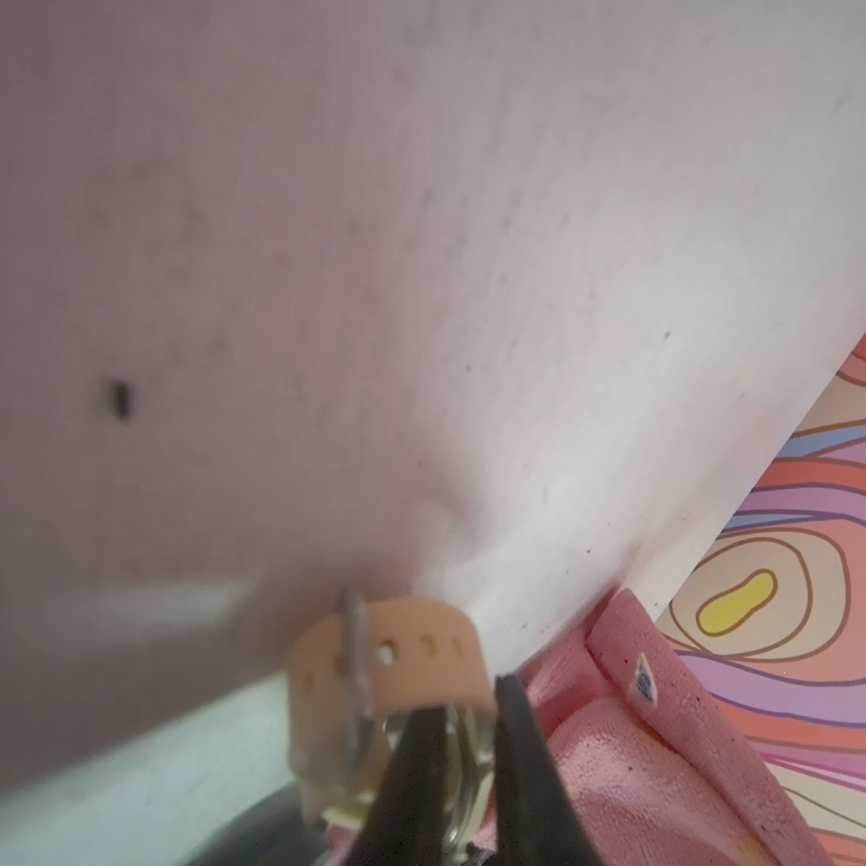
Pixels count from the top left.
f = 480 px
which direction should the robot hand go, and how much, to face the smooth cream plastic-looking watch strap at pixel (428, 669) straight on
Report lengths in cm. Positive means left and up. (0.6, 2.5)
How much do the fingers need to go left or right to get in line with the pink cloth at pixel (678, 795)? Report lengths in cm. Positive means left. -8.7
If the gripper moves 2.1 cm in the direction it points, is it still short of the pink cloth at pixel (678, 795), or not? yep
